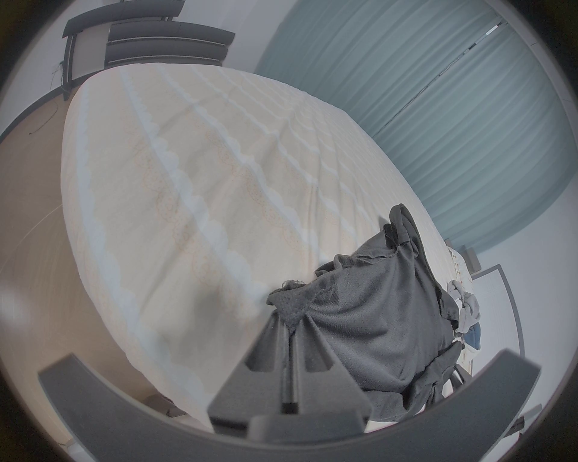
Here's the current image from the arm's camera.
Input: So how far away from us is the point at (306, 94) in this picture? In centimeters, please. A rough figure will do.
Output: about 59 centimeters
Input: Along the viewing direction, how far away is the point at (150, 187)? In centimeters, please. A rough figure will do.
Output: about 9 centimeters
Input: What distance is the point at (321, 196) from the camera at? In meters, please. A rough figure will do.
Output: about 0.20 meters
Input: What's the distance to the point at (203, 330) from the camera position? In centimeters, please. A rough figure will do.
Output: about 8 centimeters
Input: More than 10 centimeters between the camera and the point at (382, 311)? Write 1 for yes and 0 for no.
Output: 1
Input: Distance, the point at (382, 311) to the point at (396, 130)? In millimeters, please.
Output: about 1577 millimeters
